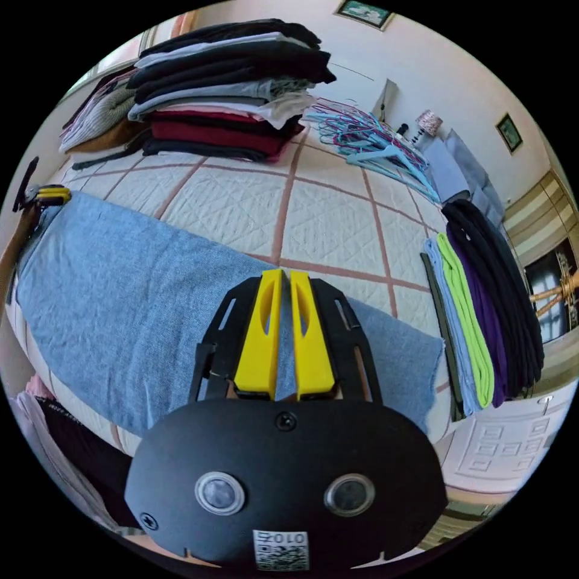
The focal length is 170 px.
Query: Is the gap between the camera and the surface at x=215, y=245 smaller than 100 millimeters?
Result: no
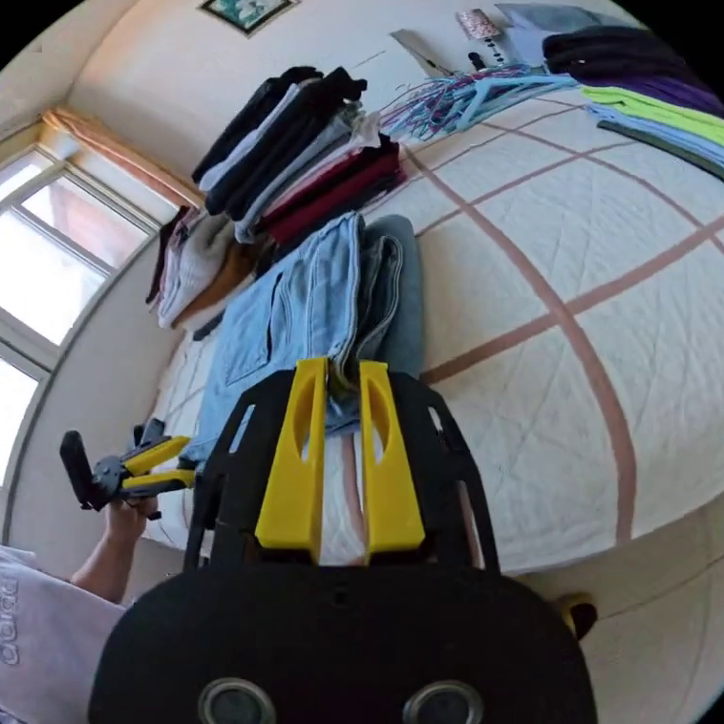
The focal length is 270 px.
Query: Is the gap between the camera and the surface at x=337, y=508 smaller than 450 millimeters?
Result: yes
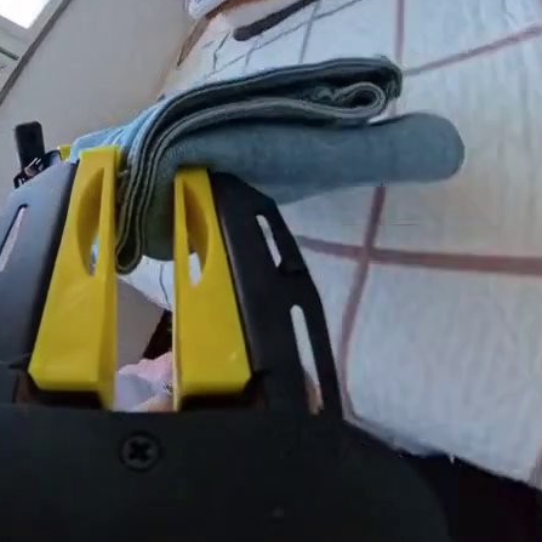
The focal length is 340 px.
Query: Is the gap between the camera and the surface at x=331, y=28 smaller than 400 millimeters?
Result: no
